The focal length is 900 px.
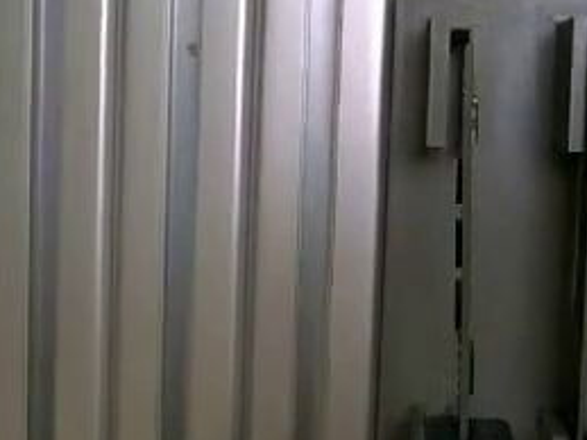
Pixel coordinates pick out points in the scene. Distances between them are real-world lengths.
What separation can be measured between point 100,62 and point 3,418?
0.358ft

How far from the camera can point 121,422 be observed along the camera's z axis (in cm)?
27.3

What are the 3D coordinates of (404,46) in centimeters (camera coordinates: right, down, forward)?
(3.1, -4.9, 24.9)

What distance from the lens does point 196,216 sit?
266mm

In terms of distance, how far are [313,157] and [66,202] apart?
0.07 metres

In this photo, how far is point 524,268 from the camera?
248 mm

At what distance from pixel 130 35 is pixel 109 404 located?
0.11 m

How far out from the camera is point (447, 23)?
0.22 meters

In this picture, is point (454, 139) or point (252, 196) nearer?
point (454, 139)

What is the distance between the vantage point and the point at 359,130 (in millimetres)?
256

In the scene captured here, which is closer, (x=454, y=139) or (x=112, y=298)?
(x=454, y=139)

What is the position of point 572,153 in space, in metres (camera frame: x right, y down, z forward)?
(0.071, -0.017, 0.223)

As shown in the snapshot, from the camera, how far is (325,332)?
263 millimetres

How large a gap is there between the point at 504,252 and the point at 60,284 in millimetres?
130

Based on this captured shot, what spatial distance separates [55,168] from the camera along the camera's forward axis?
0.884 feet

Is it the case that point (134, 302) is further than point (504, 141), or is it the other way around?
point (134, 302)

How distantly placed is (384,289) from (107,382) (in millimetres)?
87

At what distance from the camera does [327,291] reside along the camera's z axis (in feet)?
0.86

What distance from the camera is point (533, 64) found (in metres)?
0.24

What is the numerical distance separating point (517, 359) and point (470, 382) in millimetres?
15

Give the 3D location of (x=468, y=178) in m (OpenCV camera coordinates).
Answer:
(0.048, -0.012, 0.244)
